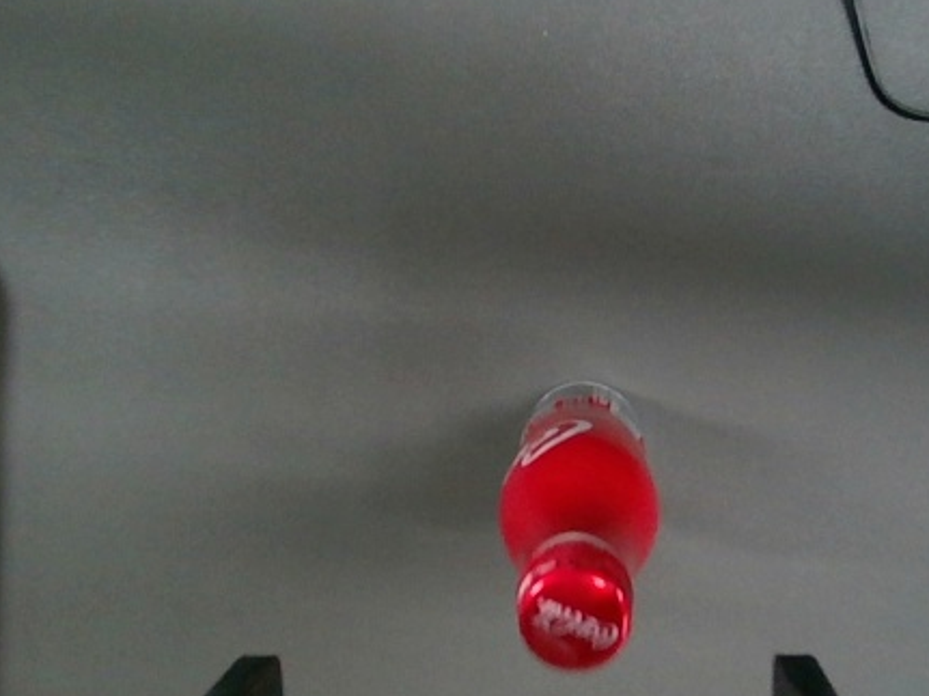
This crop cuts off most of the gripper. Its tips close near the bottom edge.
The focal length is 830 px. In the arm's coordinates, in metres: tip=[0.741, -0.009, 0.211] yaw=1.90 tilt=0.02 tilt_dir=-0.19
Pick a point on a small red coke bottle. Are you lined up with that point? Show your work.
Small red coke bottle: at (583, 509)
Where the gripper would land: (531, 591)
Offset right in the picture ≈ 0.012 m
Offset up in the picture ≈ 0.008 m
Picture right, in the arm's axes = (cos(yaw), sin(yaw)) = (cos(1.90), sin(1.90)) = (-0.323, 0.946)
Picture up, in the arm's axes = (-sin(yaw), cos(yaw)) = (-0.946, -0.323)
Move = offset right × picture right + offset up × picture up = 0.012 × (-0.323, 0.946) + 0.008 × (-0.946, -0.323) = (-0.011, 0.009) m
New position = tip + move = (0.741, -0.009) + (-0.011, 0.009) = (0.730, 0.000) m
Distance to move = √((-0.011)² + 0.009²) = 0.014 m
Lined up (within 0.02 m)? 0.014 < 0.02, so yes
